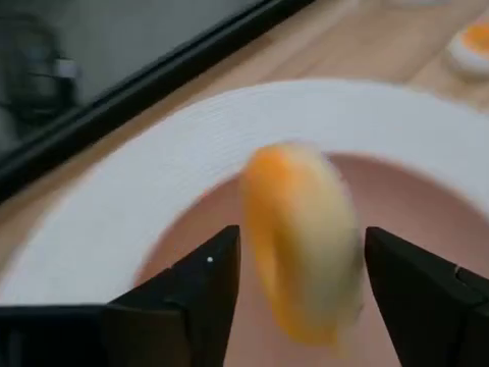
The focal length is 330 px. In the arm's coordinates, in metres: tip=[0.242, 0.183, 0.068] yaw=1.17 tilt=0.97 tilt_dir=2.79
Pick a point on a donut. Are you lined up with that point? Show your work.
Donut: at (303, 245)
Going straight down, the gripper lands at: (305, 244)
Error right in the image ≈ -0.002 m
Error up in the image ≈ -0.004 m
Image right, in the arm's axes = (cos(yaw), sin(yaw)) = (cos(1.17), sin(1.17)) = (0.390, 0.921)
Image up, in the arm's axes = (-sin(yaw), cos(yaw)) = (-0.921, 0.390)
Move = error right * image right + error up * image up = -0.002 * (0.390, 0.921) + (-0.004) * (-0.921, 0.390) = (0.003, -0.003) m
New position = tip + move = (0.242, 0.183) + (0.003, -0.003) = (0.245, 0.180) m
Length of the move = sqrt(0.003^2 + (-0.003)^2) = 0.004 m
Lined up (within 0.02 m)? 0.004 < 0.02, so yes
